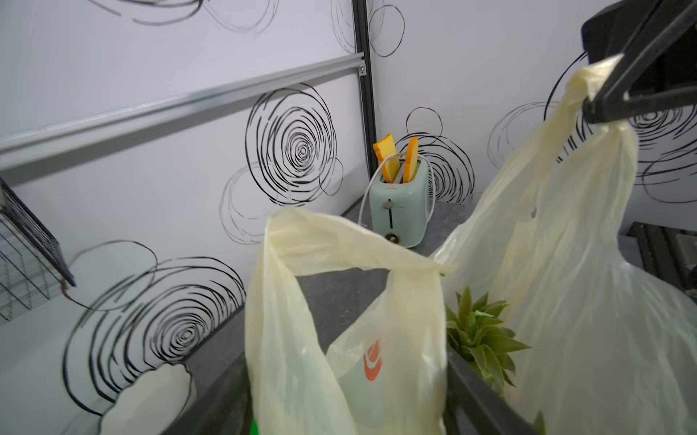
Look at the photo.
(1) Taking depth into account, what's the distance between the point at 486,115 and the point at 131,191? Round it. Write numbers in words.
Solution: Thirty-three inches
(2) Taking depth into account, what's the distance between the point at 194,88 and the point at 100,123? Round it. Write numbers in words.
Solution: Six inches
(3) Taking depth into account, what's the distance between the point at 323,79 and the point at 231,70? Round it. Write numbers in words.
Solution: Eleven inches
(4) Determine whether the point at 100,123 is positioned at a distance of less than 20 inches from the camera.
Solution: Yes
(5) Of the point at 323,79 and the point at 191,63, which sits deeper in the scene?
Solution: The point at 323,79
